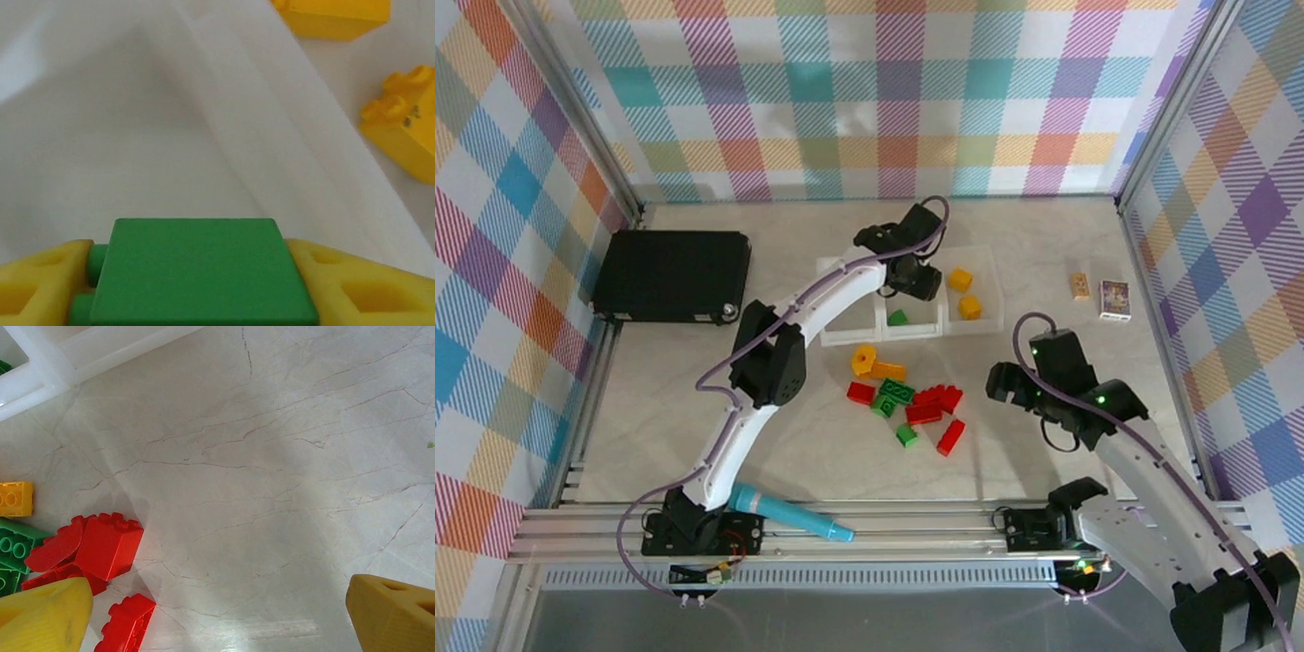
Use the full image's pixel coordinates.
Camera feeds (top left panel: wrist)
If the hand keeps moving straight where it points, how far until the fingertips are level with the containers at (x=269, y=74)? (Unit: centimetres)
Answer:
2.0 centimetres
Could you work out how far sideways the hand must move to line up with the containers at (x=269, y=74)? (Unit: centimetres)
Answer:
Right 2.0 centimetres
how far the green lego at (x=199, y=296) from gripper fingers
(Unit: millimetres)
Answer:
29 millimetres
